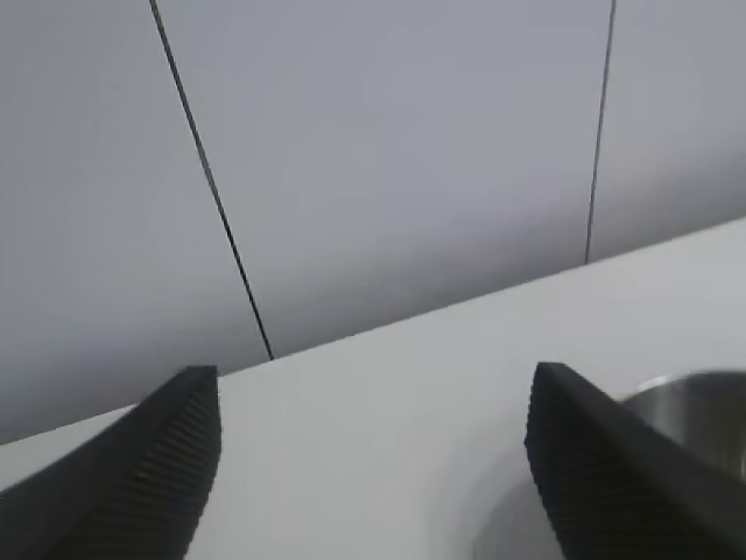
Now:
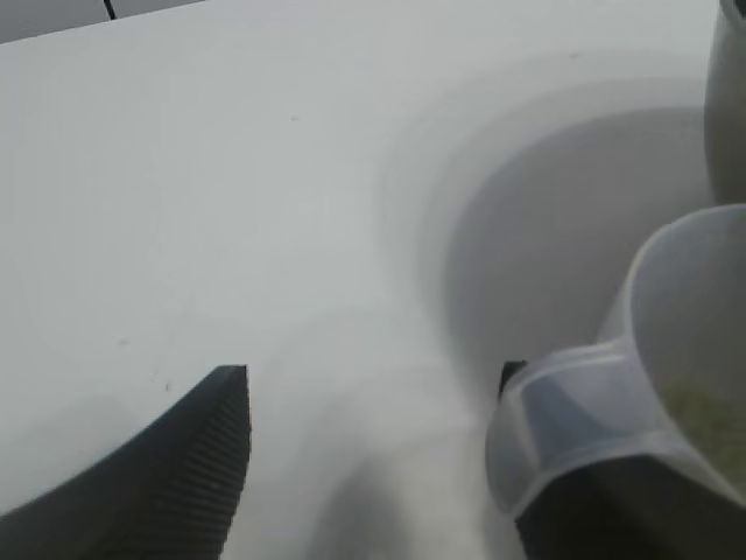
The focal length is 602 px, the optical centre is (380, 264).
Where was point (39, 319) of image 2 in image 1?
out of view
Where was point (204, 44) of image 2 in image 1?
[325, 397]
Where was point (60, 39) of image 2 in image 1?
[238, 388]
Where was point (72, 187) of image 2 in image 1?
[254, 519]
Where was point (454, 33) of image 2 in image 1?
[480, 395]
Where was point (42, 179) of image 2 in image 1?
[237, 511]
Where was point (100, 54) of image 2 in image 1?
[263, 403]
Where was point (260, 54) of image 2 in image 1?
[359, 408]
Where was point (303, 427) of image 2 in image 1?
out of view
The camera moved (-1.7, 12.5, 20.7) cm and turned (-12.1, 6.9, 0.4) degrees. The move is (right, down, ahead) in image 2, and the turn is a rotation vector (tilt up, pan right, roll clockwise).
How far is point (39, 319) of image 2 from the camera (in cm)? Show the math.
Match in image 1: out of view, so can't triangulate
Depth by eye: about 20.8 cm
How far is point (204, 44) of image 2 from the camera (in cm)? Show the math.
Match in image 1: (325, 397)
Lens distortion: small
Without the rotation = (325, 397) rotated by (12.1, -6.9, -0.4) degrees = (253, 269)
Parallax in y = 269 - 44 = 225 px
Pixels from centre = 269 - 264 = 5 px
Depth = (focal length * move down - pixels from centre * move ahead) / parallax = (602 * 12.5 - 5 * 20.7) / 225 = (7525 - 103.5) / 225 = 7421.5 / 225 = 33.0 cm
